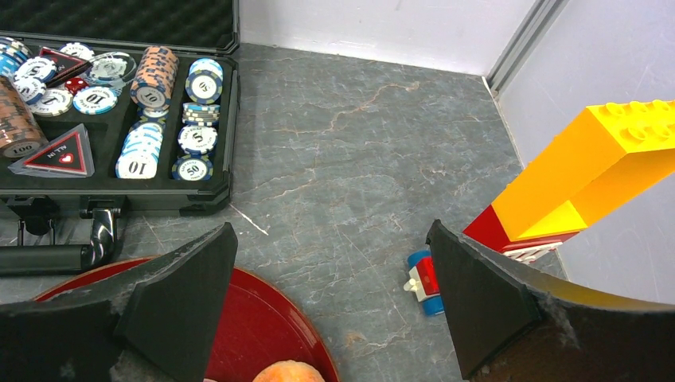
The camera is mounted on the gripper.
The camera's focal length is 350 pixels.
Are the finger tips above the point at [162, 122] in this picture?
No.

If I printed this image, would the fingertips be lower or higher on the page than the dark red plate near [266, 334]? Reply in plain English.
The fingertips are higher in the image.

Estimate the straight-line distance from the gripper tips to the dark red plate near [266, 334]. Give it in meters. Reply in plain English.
My estimate: 0.199 m.

